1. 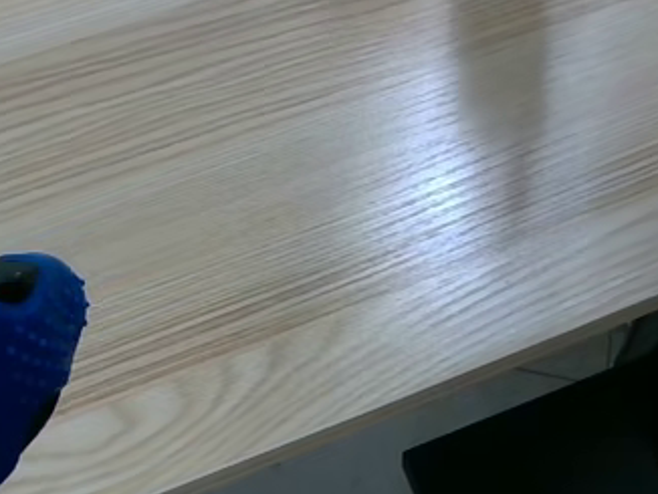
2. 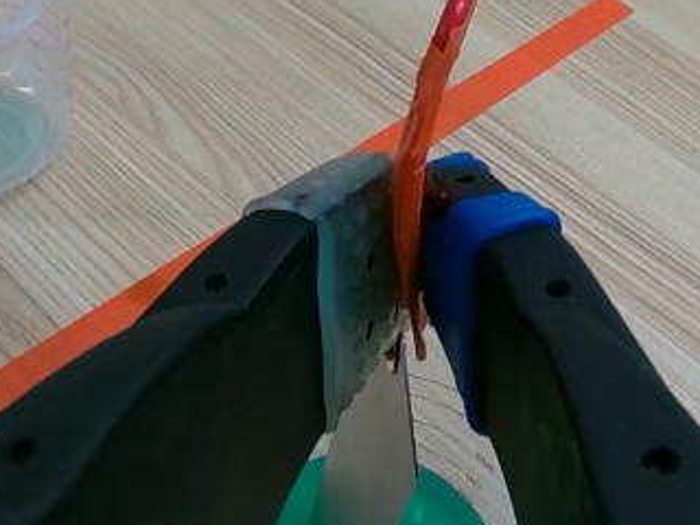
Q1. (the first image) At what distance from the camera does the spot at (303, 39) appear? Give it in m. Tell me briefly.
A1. I'd estimate 0.330 meters.

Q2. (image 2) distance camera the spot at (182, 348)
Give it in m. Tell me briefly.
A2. Roughly 0.081 meters.

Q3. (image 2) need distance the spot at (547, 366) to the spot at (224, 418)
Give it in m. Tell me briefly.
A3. That's roughly 0.032 meters.

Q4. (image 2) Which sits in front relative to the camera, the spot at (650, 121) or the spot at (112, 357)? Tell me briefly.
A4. That's the spot at (112, 357).

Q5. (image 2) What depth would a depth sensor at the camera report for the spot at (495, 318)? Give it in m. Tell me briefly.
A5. Depth: 0.096 meters.

